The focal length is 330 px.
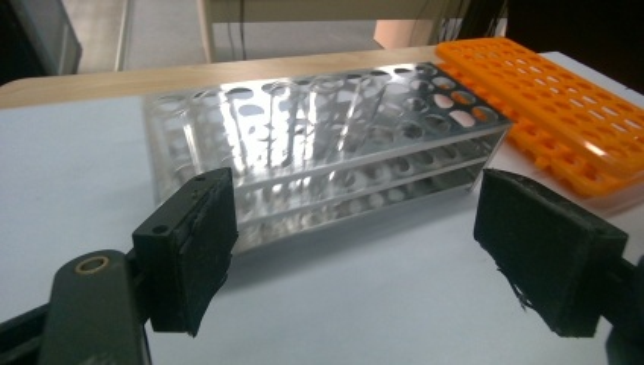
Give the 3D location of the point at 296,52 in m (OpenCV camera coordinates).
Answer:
(-0.148, -0.778, 1.969)

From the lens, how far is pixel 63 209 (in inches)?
9.29

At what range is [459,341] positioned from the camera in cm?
19.7

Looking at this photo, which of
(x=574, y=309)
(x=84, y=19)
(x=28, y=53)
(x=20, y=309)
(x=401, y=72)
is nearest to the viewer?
(x=574, y=309)

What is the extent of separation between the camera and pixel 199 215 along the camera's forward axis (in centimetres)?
7.3

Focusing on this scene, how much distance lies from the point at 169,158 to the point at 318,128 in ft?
0.291

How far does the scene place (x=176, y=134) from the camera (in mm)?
192

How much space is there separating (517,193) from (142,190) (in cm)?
25.5

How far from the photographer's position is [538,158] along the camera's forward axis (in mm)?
310

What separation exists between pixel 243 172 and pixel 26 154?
0.737 ft

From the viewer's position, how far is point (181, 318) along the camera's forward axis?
0.222 ft

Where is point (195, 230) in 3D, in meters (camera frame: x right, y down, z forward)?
(-0.027, 0.010, 0.070)

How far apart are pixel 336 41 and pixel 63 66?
147.9 centimetres

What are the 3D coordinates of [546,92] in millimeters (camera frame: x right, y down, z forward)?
(233, -94, 339)

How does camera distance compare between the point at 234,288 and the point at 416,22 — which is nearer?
the point at 234,288

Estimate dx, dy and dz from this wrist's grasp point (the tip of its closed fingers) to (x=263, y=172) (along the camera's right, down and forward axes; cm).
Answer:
(-4.1, -1.3, 6.4)

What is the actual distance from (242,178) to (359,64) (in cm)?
37.6

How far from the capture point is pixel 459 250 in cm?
24.5

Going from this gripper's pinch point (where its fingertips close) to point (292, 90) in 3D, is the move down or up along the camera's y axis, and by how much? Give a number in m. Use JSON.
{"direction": "up", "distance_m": 0.074}

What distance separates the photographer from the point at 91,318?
0.049 m

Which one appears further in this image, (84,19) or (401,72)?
(84,19)

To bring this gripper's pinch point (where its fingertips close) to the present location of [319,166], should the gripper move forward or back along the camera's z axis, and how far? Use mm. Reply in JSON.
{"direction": "forward", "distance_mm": 74}

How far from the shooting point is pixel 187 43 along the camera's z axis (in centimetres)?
196.4

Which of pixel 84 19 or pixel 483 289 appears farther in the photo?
pixel 84 19

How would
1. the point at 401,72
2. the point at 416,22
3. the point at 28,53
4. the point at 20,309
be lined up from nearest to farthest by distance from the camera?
the point at 20,309 < the point at 401,72 < the point at 28,53 < the point at 416,22

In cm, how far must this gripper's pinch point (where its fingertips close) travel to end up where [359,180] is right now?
11.2

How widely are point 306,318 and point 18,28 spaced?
4.498 ft
